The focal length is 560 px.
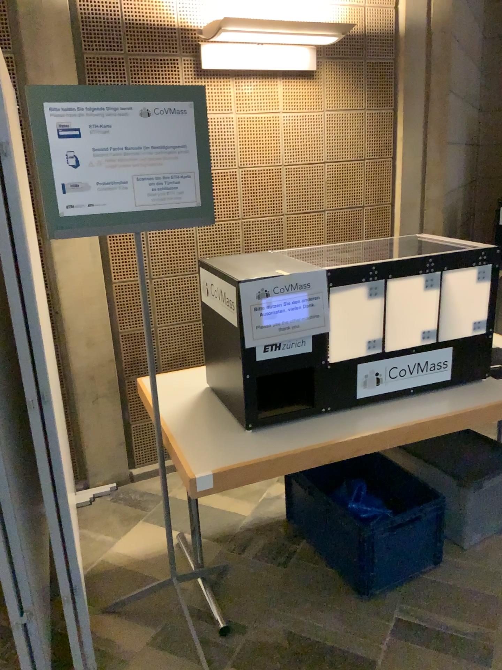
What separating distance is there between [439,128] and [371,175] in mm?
507

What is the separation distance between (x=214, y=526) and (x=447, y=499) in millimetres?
1020

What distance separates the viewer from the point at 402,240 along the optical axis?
3037 mm

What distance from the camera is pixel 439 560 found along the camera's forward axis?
226cm

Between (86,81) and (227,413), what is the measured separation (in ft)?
5.16

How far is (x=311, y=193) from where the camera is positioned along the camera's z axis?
3.01 meters

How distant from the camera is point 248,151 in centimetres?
282

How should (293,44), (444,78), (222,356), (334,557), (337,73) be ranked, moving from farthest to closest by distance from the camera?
(444,78) → (337,73) → (293,44) → (334,557) → (222,356)

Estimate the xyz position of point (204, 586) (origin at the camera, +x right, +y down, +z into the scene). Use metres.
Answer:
(-0.18, 1.00, 2.16)

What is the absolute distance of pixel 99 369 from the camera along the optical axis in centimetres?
275

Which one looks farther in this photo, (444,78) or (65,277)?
(444,78)

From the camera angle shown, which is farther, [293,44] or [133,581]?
[293,44]

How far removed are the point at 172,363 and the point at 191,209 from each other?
135cm

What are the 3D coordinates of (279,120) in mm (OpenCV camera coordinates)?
(152, -1056, 2842)

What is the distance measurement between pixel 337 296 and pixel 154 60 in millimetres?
1504

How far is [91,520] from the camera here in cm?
265

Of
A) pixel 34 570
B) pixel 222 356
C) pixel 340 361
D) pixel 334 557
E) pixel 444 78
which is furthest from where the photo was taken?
pixel 444 78

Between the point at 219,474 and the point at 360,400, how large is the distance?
619 millimetres

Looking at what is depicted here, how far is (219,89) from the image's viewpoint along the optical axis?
8.80 ft

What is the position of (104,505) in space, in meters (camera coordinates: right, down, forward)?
(-0.72, 0.88, 2.77)

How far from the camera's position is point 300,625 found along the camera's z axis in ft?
6.52

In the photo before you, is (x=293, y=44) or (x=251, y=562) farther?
(x=293, y=44)

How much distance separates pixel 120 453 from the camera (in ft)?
9.54
